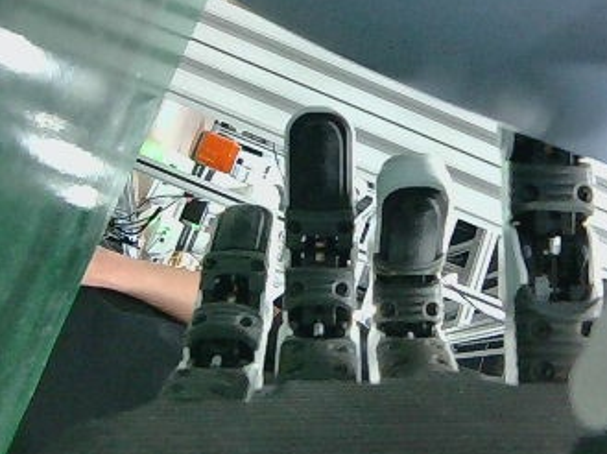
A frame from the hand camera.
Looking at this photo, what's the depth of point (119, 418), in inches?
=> 3.9 in
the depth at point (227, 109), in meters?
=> 0.491 m
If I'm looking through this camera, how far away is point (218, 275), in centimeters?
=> 20.5 cm
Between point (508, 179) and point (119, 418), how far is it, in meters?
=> 0.106 m
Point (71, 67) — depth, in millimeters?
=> 143 mm
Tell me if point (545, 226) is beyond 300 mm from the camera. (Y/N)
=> N
